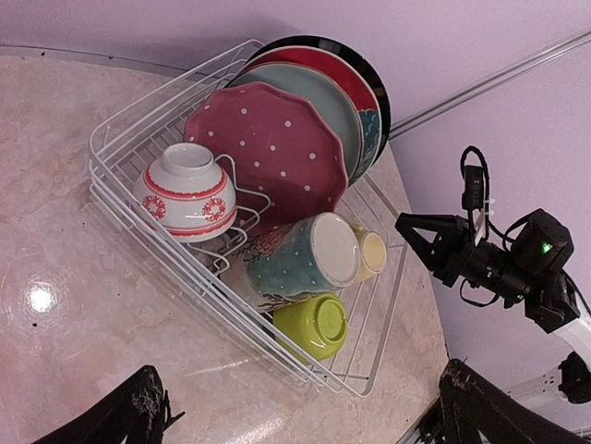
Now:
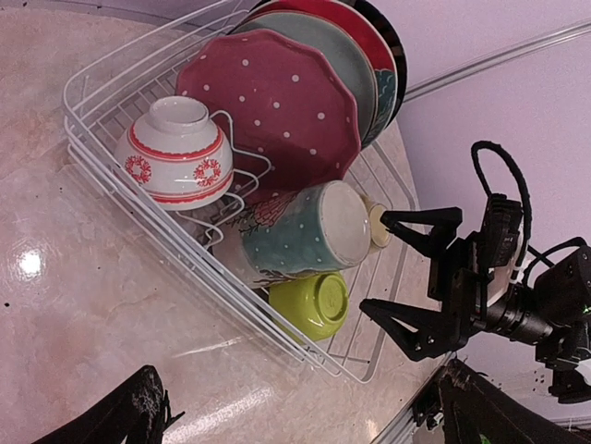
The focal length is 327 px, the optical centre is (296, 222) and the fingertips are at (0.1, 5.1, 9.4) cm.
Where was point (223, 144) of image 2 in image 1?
[226, 184]
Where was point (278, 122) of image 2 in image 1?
[275, 163]
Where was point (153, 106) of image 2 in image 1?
[165, 152]
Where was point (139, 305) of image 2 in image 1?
[155, 328]
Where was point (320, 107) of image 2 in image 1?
[311, 148]
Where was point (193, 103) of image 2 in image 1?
[200, 148]
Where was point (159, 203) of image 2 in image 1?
[173, 236]
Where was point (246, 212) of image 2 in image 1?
[249, 244]
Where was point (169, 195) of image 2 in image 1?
[181, 229]
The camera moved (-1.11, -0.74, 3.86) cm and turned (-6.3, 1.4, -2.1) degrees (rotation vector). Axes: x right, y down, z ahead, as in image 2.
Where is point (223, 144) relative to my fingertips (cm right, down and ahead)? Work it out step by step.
Match in image 1: (226, 184)
Lens distortion: small
Without the rotation = (226, 184) rotated by (6.3, -1.4, 2.1) degrees = (218, 144)
Parallax in x = 218 − 223 = -5 px, too small to triangulate
Depth ≈ 26.2 cm
Right of the camera ≈ -6.1 cm
Down from the camera ≈ -6.5 cm
Offset = (right, down, depth) − fingertips = (-6.1, -6.5, 26.2) − (0.1, 5.1, 9.4) = (-6.2, -11.6, 16.8) cm
Between the fingers? no
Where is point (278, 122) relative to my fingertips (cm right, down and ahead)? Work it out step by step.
Match in image 1: (275, 163)
Lens distortion: small
Without the rotation = (275, 163) rotated by (6.3, -1.4, 2.1) degrees = (269, 124)
Parallax in x = 269 − 278 = -9 px, too small to triangulate
Depth ≈ 30.9 cm
Right of the camera ≈ -1.7 cm
Down from the camera ≈ -9.8 cm
Offset = (right, down, depth) − fingertips = (-1.7, -9.8, 30.9) − (0.1, 5.1, 9.4) = (-1.8, -14.9, 21.5) cm
Between the fingers? no
